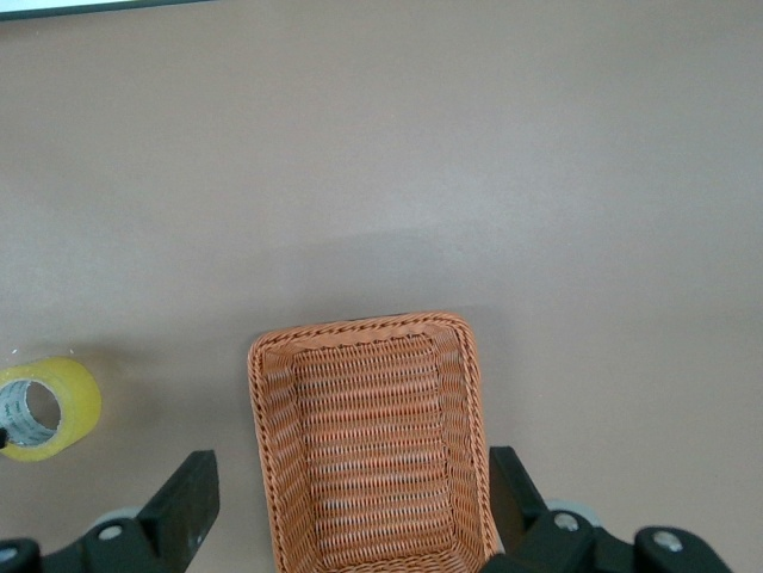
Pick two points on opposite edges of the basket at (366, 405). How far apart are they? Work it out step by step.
Actual size ≈ 24.2 cm
Edge pixels: (261, 461), (483, 438)
Size in the image = √((483 − 261)² + (461 − 438)²) = 223 px
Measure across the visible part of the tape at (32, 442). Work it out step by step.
Actual size ≈ 11.1 cm
Edge pixels: (50, 358), (50, 456)
Size in the image = 456 − 358 = 98 px
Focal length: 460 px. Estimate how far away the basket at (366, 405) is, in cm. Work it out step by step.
Depth = focal length × actual size ÷ size in the image = 460 × 24.2 ÷ 223 = 49.9 cm
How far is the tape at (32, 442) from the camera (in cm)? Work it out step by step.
Depth = focal length × actual size ÷ size in the image = 460 × 11.1 ÷ 98 = 52.1 cm
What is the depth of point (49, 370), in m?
0.515
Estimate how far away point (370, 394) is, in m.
0.551
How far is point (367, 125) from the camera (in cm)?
53.3
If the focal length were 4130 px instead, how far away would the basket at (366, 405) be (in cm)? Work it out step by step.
Depth = focal length × actual size ÷ size in the image = 4130 × 24.2 ÷ 223 = 448.2 cm
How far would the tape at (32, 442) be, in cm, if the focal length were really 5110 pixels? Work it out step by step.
Depth = focal length × actual size ÷ size in the image = 5110 × 11.1 ÷ 98 = 578.8 cm
